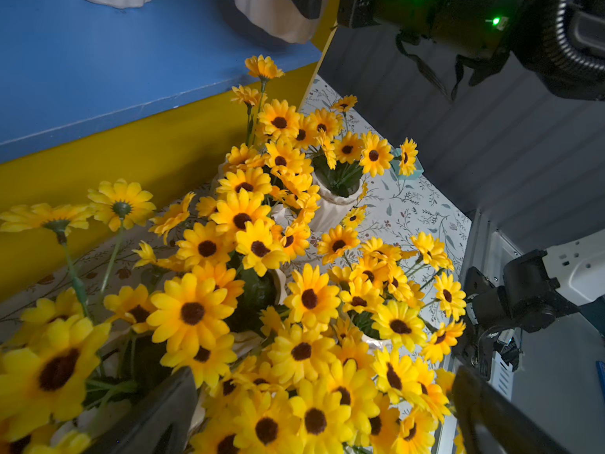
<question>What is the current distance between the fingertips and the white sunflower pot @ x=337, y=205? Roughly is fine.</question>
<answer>Around 27 cm</answer>
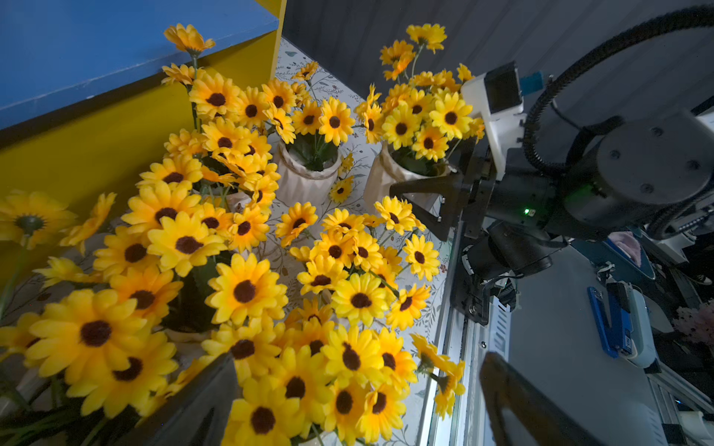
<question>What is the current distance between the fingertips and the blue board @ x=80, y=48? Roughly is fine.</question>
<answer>Around 29 cm</answer>
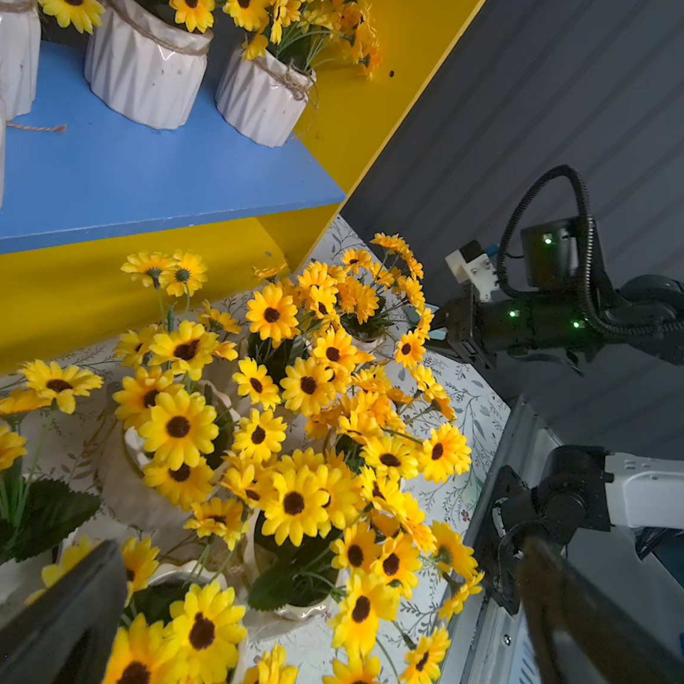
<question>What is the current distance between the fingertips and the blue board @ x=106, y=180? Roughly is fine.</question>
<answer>Around 30 cm</answer>
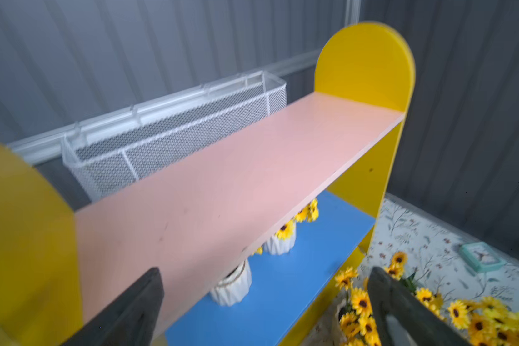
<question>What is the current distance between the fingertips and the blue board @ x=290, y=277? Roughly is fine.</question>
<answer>Around 39 cm</answer>
